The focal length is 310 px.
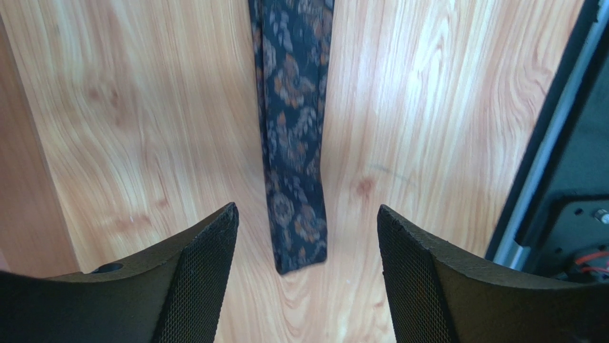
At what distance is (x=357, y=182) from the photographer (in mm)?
221

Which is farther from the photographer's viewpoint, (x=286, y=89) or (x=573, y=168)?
(x=573, y=168)

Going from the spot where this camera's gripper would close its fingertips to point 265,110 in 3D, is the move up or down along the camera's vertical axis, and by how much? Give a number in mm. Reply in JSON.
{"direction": "up", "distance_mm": 56}

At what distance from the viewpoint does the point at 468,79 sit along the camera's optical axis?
19.1cm

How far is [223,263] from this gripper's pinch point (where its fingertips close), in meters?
0.04

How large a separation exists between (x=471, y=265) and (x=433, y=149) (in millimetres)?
146

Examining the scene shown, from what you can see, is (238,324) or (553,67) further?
(238,324)

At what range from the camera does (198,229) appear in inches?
4.29

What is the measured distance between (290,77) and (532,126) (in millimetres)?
172

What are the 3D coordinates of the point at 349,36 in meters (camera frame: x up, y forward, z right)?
(0.078, 0.173, 0.023)

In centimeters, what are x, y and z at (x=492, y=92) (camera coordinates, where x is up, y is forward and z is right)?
(5.3, 19.7, 11.8)

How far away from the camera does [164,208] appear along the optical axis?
215mm

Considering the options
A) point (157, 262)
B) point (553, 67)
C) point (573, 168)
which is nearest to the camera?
point (157, 262)

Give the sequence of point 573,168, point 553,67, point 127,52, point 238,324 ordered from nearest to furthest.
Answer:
point 127,52 → point 553,67 → point 573,168 → point 238,324

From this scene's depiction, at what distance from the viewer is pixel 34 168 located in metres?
0.18

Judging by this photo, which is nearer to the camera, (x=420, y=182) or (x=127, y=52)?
(x=127, y=52)

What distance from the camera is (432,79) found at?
189mm

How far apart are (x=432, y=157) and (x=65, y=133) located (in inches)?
9.27

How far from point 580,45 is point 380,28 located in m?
0.13

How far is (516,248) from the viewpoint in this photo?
26.9 centimetres

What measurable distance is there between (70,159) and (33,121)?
2.8 centimetres

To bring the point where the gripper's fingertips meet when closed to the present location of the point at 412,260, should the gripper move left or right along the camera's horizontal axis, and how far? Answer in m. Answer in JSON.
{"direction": "right", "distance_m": 0.035}

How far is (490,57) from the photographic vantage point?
0.19 m

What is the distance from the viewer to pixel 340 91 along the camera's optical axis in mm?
188

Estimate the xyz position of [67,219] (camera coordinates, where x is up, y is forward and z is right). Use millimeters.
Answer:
(-31, 212, -167)

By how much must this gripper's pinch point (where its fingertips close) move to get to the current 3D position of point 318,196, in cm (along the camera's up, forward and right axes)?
(0.4, 6.3, 0.7)
